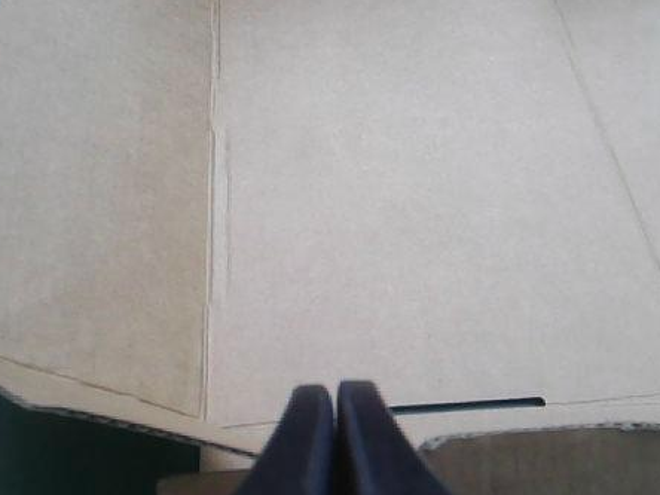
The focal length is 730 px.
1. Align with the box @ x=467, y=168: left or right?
right
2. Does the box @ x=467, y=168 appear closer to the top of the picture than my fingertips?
yes
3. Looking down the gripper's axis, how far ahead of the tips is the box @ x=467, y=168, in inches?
8.5
